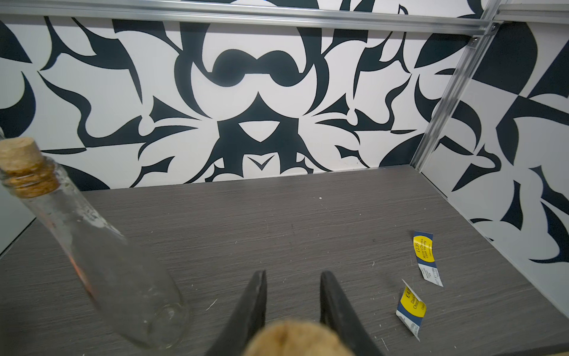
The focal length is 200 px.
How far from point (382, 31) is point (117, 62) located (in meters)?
0.621

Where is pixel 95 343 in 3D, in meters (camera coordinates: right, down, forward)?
(-0.312, 0.258, 0.319)

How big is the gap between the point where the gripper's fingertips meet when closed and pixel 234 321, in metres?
0.035

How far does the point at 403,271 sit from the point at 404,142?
17.51 inches

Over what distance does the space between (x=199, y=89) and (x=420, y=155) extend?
2.510 feet

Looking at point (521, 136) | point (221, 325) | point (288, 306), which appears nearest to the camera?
point (221, 325)

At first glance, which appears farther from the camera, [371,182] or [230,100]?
[371,182]

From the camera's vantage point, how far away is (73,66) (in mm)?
422

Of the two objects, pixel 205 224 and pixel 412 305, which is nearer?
pixel 412 305

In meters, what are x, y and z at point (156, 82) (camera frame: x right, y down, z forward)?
(-0.315, -0.194, 0.469)

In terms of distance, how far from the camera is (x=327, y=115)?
0.602 metres

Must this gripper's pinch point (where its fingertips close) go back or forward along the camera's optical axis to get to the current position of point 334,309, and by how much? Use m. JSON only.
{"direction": "back", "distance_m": 0.024}

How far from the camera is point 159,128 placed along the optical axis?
52.7cm

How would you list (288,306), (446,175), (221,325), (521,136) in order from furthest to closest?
(446,175) → (521,136) → (288,306) → (221,325)

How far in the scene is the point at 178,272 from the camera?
0.410m

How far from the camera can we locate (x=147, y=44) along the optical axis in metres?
0.425

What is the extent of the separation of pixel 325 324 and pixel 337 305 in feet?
0.072

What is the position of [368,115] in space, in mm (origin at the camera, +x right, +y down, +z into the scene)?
(249, -162, 631)

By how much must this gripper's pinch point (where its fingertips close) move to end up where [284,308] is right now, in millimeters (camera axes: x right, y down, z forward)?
(-10, 192, 277)

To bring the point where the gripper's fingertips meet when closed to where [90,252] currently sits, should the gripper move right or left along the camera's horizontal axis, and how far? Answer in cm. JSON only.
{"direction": "left", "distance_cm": 18.3}

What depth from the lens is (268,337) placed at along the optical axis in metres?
0.068

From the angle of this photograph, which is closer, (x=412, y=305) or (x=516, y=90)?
(x=412, y=305)

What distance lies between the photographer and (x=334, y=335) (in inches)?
2.58

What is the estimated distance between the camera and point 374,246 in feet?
1.594

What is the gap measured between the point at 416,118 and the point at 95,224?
807mm

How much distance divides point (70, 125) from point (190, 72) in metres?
0.319

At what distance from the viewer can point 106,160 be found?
548 mm
